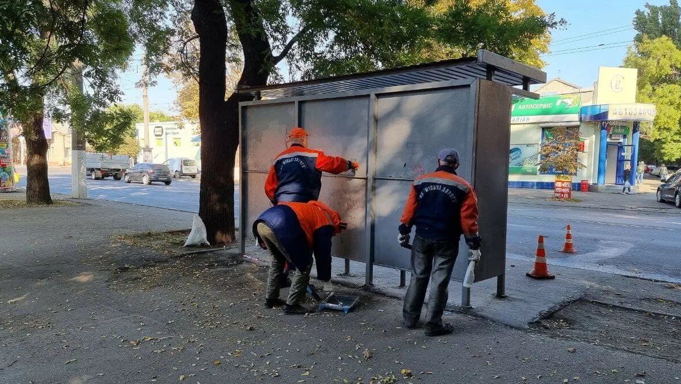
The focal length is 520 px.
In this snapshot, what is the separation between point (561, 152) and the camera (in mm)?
22629

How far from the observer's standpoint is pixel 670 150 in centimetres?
4349

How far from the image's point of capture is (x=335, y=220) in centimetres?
579

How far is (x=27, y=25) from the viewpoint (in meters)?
7.38

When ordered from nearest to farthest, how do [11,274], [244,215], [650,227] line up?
[11,274], [244,215], [650,227]

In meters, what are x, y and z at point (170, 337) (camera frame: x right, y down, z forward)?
(-1.54, 1.32, 4.72)

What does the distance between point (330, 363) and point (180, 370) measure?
1160 millimetres

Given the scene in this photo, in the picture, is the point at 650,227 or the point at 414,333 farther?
the point at 650,227

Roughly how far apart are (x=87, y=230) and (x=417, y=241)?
30.4 ft

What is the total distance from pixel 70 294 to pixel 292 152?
3.15m

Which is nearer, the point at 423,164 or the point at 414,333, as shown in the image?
the point at 414,333

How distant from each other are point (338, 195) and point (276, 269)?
66.3 inches

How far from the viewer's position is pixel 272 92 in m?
8.19

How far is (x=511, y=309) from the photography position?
552 centimetres

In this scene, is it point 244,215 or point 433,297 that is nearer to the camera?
point 433,297

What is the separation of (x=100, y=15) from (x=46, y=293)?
28.0 feet

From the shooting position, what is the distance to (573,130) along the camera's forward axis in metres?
26.9

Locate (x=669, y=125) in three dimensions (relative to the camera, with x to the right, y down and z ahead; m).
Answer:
(27.31, -5.53, 42.20)

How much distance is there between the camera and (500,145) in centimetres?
569

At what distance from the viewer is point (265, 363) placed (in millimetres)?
4120

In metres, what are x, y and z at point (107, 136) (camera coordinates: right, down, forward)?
(-6.76, -1.61, 15.12)

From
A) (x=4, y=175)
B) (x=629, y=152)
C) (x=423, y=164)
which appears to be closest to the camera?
(x=423, y=164)

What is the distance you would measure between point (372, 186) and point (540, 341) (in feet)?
8.80
